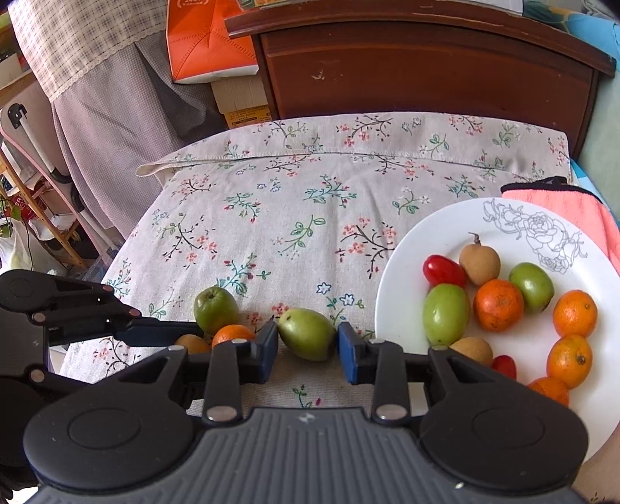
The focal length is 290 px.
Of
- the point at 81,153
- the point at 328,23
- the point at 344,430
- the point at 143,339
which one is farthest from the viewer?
the point at 81,153

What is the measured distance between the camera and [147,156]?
458 mm

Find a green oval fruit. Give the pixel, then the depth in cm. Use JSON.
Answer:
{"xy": [307, 339], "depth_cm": 13.3}

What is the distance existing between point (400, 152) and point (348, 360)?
25.4cm

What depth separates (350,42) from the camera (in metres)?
0.24

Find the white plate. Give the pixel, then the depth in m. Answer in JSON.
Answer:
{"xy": [426, 240], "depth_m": 0.187}

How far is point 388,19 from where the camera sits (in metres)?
0.20

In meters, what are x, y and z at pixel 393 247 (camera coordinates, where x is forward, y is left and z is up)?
(0.204, -0.064, 0.010)

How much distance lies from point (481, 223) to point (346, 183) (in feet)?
0.42

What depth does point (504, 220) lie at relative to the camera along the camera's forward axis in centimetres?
18.2

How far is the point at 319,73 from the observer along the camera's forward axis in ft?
0.93

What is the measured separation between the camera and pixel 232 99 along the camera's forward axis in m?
0.45

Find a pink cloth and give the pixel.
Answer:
[561,209]

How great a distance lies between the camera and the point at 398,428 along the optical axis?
0.165 ft

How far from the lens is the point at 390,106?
0.974ft

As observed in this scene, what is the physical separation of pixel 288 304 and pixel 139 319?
0.319ft

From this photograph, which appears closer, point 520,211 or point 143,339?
point 143,339

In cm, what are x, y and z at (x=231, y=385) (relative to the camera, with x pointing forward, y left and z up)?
(6.8, 1.9, -3.2)

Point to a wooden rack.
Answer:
(53, 232)

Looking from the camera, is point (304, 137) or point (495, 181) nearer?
point (495, 181)

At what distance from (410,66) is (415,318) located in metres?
0.27
